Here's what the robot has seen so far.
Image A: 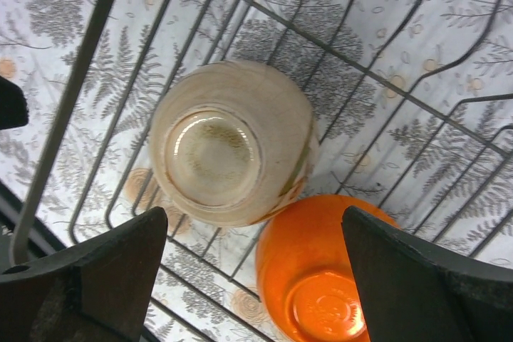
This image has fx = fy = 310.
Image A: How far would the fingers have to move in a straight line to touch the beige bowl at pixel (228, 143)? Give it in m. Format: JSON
{"value_m": 0.04}
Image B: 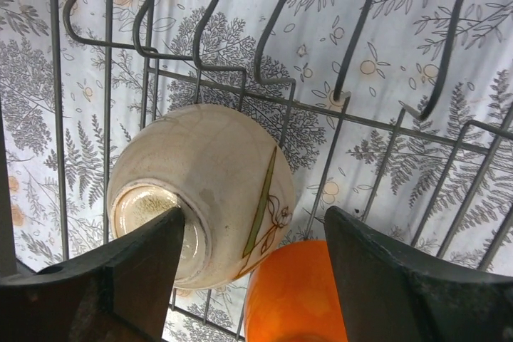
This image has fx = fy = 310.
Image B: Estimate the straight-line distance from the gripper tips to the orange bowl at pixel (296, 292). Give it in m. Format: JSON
{"value_m": 0.06}
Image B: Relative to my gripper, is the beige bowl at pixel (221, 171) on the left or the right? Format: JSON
{"value": "left"}
